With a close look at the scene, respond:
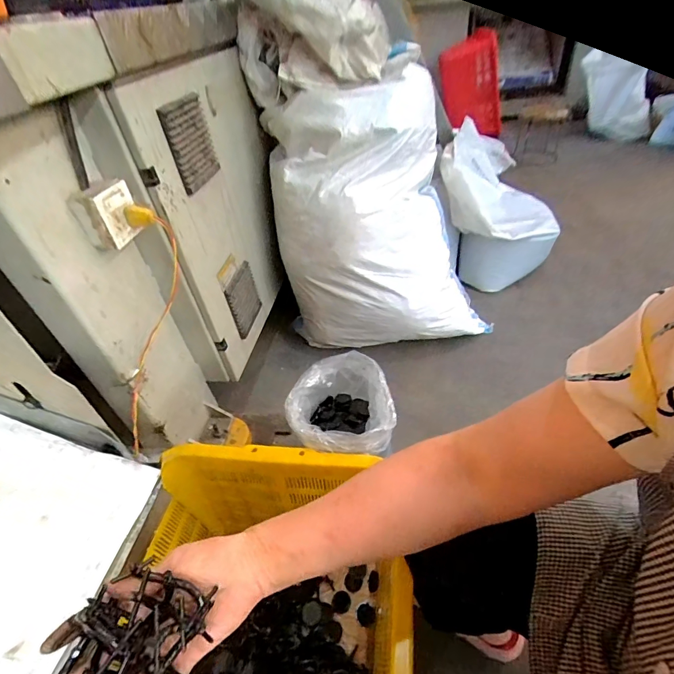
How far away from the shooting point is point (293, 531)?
337 millimetres

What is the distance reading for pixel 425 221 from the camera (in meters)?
1.013

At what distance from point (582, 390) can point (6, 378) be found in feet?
2.357

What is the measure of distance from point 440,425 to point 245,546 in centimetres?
69.3

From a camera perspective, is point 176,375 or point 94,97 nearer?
point 94,97

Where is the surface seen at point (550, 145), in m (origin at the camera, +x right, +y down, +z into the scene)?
(1.219, -1.098, 2.197)

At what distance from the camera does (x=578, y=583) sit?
36.5 centimetres

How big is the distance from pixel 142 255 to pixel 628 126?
266.7 cm

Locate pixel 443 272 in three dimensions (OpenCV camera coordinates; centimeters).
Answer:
(30.1, -18.2, 109.0)

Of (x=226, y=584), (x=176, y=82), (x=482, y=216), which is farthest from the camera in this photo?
(x=482, y=216)

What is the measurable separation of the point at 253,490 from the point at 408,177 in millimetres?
799

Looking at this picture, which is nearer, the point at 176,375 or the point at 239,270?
the point at 176,375

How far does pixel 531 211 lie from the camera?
127.8 centimetres

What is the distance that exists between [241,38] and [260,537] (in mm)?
1059

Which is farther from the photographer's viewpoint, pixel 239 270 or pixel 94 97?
pixel 239 270

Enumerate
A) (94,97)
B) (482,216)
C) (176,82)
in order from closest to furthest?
1. (94,97)
2. (176,82)
3. (482,216)

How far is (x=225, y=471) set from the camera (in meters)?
0.673

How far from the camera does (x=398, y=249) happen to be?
3.178ft

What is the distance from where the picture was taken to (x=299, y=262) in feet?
3.349

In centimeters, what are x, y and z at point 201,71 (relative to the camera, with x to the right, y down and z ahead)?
(-27.3, -53.5, 77.3)

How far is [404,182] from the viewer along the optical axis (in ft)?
3.146

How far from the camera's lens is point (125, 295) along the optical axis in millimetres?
689

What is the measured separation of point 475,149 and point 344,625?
1467 millimetres
